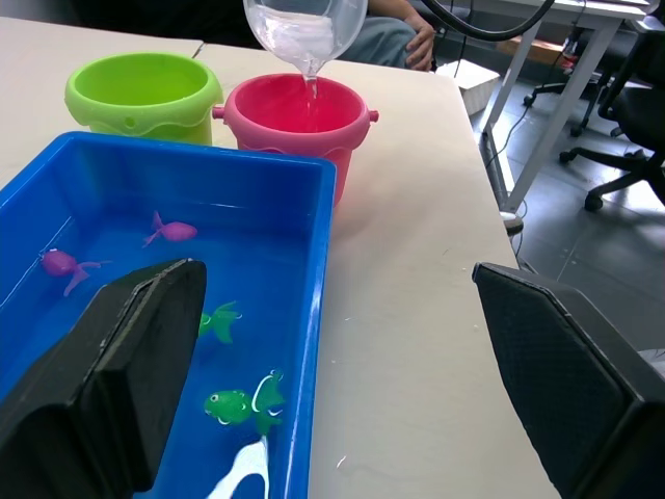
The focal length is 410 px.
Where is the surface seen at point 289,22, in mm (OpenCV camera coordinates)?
(-33, -178, 318)

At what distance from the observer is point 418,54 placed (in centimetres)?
87.8

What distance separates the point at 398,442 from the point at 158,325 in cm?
19.5

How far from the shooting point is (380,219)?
1.236 ft

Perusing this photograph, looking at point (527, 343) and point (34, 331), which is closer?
point (527, 343)

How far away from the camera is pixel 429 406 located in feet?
0.80

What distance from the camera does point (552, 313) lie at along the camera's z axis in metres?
0.07

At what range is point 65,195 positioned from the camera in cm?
27.5

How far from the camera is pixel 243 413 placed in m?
0.22

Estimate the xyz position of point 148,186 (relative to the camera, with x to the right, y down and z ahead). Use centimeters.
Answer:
(-14.0, -4.7, 31.0)

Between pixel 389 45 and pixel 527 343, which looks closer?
pixel 527 343

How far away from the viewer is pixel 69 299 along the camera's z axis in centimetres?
25.4

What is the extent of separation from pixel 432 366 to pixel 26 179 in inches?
10.85

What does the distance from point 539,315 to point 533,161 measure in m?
1.39

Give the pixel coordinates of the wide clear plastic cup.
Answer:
(304, 26)

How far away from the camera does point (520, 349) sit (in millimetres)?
79

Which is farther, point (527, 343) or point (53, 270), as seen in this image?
point (53, 270)

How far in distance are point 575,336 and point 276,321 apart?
21.8 cm
